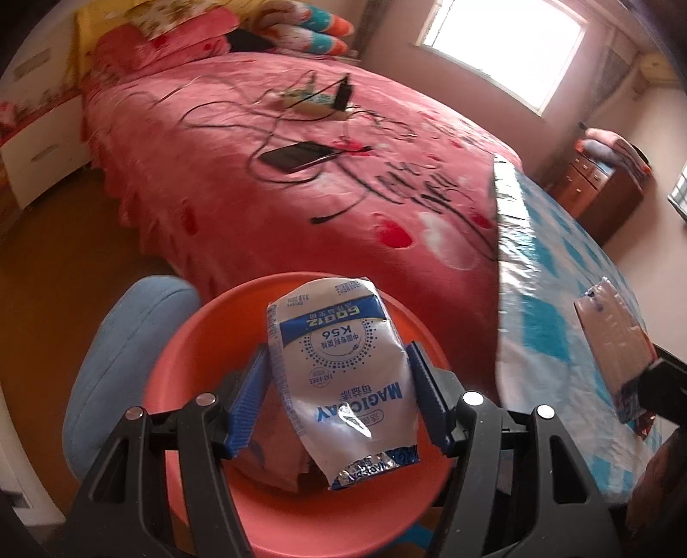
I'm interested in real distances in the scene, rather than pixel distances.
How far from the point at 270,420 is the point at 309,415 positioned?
7.86 inches

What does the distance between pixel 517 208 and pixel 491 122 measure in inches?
97.74

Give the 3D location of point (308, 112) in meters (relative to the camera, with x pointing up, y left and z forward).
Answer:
(0.386, 0.071, 0.514)

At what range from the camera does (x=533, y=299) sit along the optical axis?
0.17 metres

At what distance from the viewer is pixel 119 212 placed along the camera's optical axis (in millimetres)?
510

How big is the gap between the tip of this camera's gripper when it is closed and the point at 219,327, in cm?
9.4

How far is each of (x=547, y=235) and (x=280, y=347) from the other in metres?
0.35

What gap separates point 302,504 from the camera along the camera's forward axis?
194mm

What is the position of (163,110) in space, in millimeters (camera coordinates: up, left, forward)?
(378, 391, 396)

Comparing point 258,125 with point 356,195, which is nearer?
point 356,195

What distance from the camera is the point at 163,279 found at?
21.6 cm

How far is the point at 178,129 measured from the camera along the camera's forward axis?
0.36 m

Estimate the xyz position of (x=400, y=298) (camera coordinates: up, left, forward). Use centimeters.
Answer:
(-1.8, -6.2, 26.3)

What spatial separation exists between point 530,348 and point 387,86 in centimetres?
145.9

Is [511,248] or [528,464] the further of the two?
[511,248]

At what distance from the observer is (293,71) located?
2.744 feet

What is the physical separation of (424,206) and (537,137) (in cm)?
253.8

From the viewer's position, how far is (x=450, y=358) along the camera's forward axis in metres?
0.25

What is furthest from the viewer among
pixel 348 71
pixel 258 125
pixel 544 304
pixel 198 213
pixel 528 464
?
pixel 348 71

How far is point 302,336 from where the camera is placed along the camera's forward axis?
0.357 ft

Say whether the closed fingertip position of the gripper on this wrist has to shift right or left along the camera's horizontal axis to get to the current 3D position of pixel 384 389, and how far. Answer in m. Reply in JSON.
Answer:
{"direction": "right", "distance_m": 0.018}

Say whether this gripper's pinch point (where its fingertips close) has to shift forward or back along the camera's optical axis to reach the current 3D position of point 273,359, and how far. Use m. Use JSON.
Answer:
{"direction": "back", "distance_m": 0.025}

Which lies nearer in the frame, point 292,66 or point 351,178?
point 351,178

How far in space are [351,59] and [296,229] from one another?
2623mm

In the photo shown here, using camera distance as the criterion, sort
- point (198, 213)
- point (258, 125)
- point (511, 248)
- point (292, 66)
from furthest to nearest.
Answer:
point (292, 66), point (258, 125), point (198, 213), point (511, 248)

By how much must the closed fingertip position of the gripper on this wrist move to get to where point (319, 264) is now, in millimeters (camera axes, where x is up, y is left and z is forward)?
(51, 21, 149)

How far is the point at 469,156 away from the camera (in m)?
0.64
